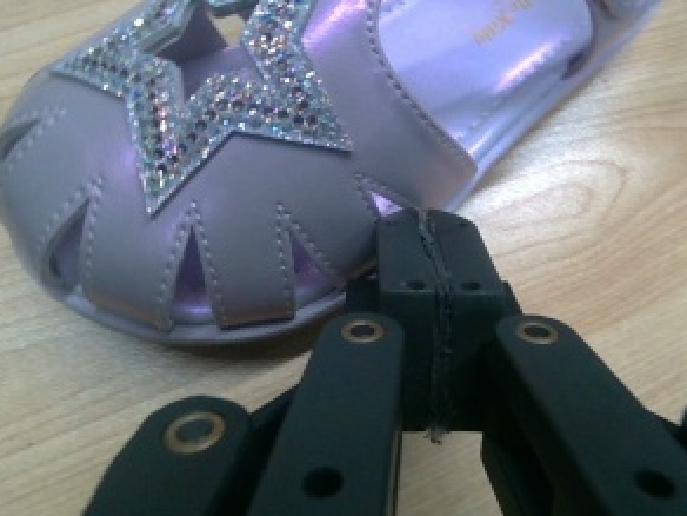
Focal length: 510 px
If I'm looking through this camera, how far away is the spot at (337, 243) in centimetres? A rough figure will do. Spell it out. Nine centimetres
Next, the distance between the spot at (542, 326) and the spot at (582, 404). Measure in centimetres. A rough figure will do. Spell it out. Two centimetres
The spot at (179, 147) further away than the spot at (549, 425)? Return a boolean. True
Quick one: depth of the spot at (582, 404) in centimetres? A rough figure will do. Spell it out. Six centimetres
